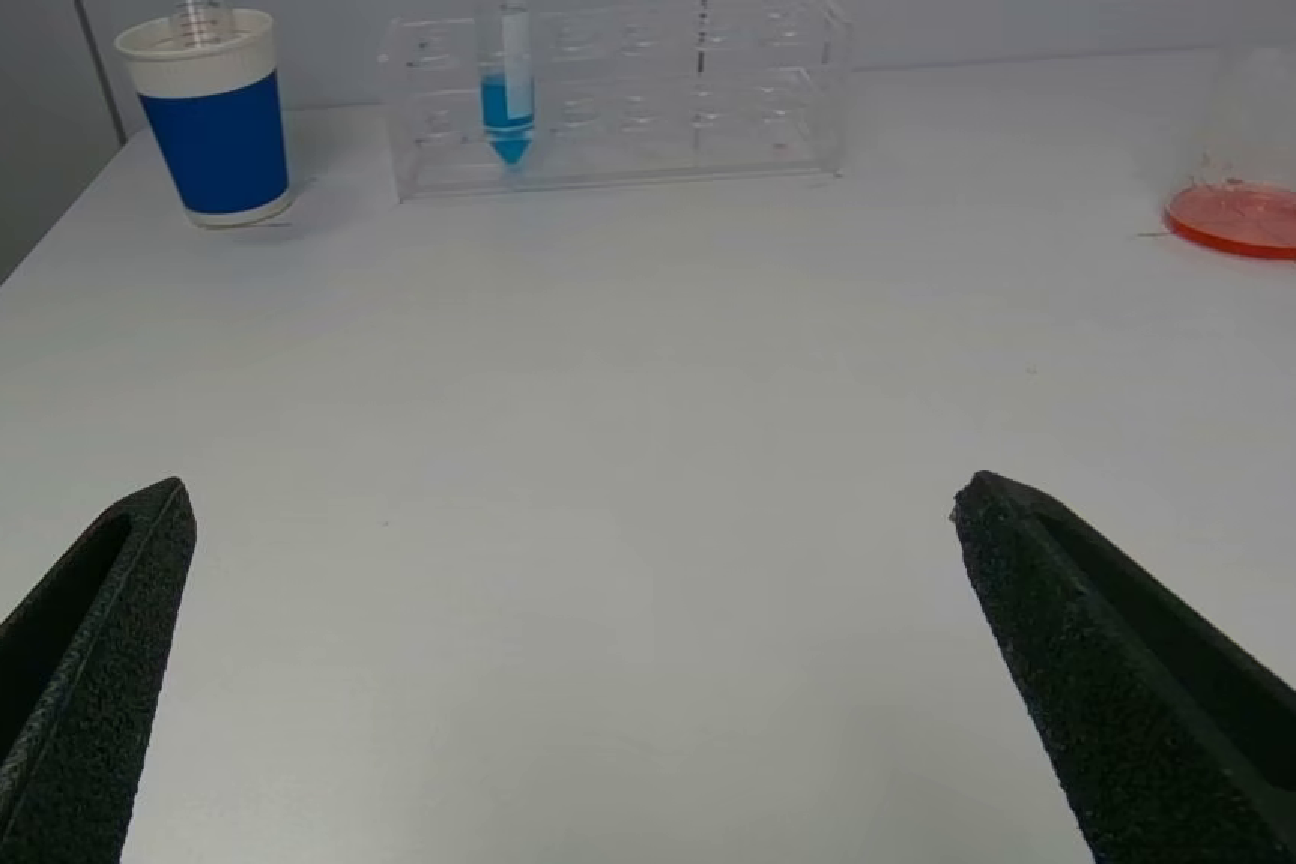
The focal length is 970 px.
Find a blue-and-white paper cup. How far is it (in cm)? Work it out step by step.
Position in the image: (209, 84)
Edge pixels: (153, 127), (280, 112)
Size in pixels = √((280 − 153)² + (127 − 112)²) = 128 px
True size ≈ 6.3 cm
Depth = focal length × true size ÷ size in pixels = 970 × 6.3 ÷ 128 = 47.7 cm
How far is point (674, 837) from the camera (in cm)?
23.2
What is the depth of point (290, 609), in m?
0.30
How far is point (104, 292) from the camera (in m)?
0.47
